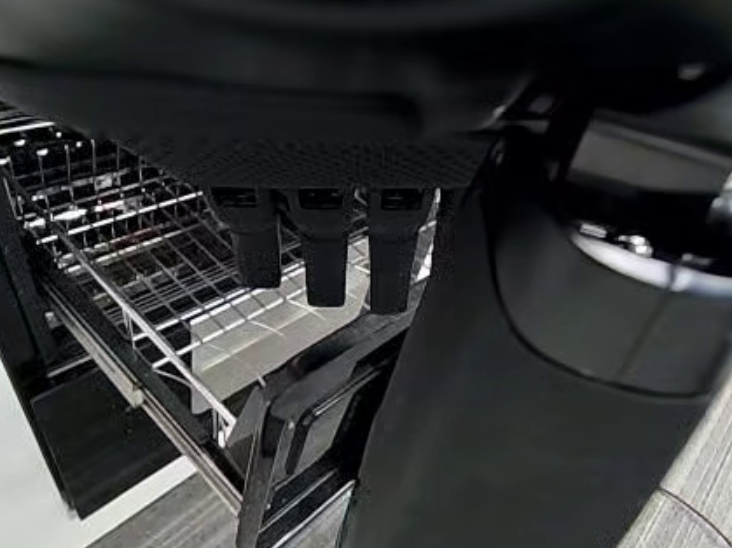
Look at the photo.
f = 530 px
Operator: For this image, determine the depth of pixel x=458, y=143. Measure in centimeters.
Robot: 6.8
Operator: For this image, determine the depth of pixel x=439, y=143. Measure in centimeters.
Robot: 6.7
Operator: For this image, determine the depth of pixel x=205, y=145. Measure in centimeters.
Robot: 6.6
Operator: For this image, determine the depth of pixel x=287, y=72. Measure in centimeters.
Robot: 5.4
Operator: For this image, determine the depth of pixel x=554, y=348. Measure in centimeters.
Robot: 6.2
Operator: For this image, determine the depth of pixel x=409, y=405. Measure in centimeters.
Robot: 7.9
